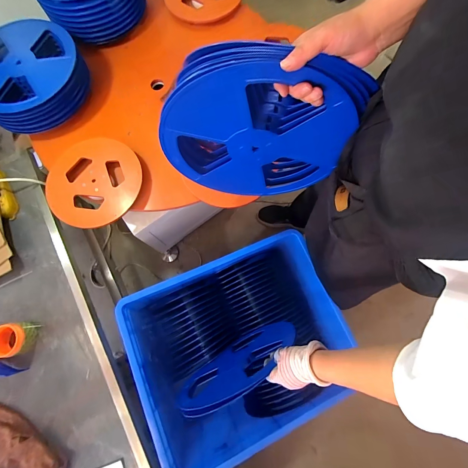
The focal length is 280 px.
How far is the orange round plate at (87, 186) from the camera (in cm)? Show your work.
Opposite edges: (45, 183), (142, 183)
Physical size ≈ 27.5 cm
Apparent size = 142 − 45 = 97 px
Distance = focal length × physical size ÷ apparent size = 280 × 27.5 ÷ 97 = 79.4 cm
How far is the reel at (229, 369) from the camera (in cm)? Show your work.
Opposite edges: (181, 412), (295, 328)
Physical size ≈ 34.5 cm
Apparent size = √((295 − 181)² + (412 − 328)²) = 142 px
Distance = focal length × physical size ÷ apparent size = 280 × 34.5 ÷ 142 = 68.0 cm
